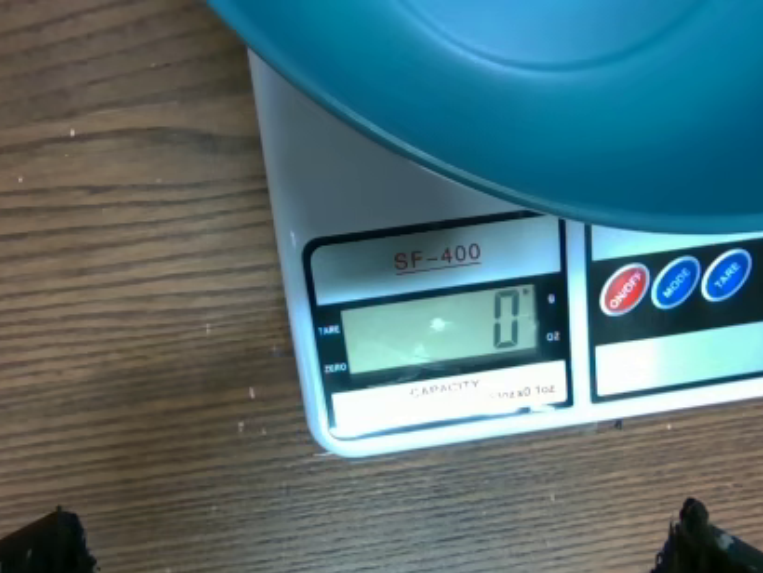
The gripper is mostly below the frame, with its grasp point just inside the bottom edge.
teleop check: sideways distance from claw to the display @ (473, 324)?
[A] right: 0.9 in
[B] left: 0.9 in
A
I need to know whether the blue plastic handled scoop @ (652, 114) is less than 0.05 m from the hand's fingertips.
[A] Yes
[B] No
B
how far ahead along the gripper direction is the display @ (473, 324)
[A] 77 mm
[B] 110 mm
A
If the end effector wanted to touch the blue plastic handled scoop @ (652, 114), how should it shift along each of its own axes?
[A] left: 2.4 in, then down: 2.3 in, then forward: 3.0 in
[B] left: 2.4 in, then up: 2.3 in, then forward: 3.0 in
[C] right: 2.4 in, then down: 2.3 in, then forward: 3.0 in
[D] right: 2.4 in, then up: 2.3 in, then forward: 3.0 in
D
